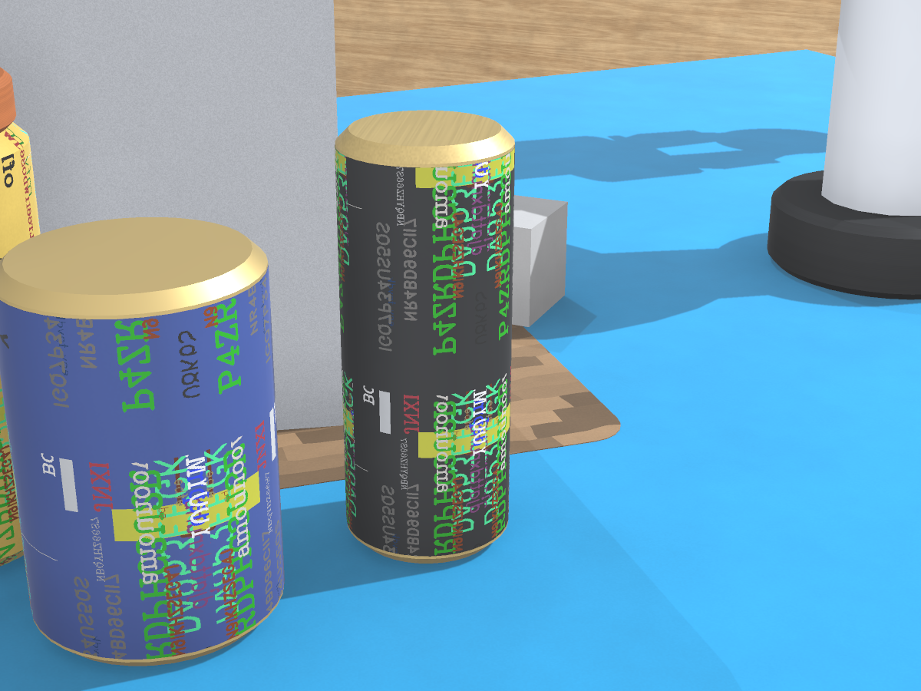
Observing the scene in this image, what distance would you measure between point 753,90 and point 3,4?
29.31 inches

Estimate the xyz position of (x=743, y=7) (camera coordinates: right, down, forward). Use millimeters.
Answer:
(663, -793, 3324)

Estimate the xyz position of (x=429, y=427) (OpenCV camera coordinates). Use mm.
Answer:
(-9, 24, 423)

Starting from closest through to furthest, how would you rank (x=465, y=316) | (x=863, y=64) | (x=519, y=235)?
(x=465, y=316), (x=519, y=235), (x=863, y=64)

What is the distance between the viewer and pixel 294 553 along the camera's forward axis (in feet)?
1.481

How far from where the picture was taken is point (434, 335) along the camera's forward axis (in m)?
0.412

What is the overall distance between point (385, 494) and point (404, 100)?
2.189ft

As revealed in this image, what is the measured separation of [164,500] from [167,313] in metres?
0.052

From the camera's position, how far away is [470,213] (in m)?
0.402

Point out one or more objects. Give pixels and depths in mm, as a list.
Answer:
- can (426, 330): 412 mm

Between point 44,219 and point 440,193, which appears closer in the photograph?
point 440,193

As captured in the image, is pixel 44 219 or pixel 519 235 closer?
pixel 44 219

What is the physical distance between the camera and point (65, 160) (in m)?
0.483

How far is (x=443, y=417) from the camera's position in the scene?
0.423 m

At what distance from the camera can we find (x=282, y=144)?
1.620 feet

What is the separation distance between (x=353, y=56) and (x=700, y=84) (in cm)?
281.2

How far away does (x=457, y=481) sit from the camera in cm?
43.2

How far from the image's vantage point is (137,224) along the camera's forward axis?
1.336 feet
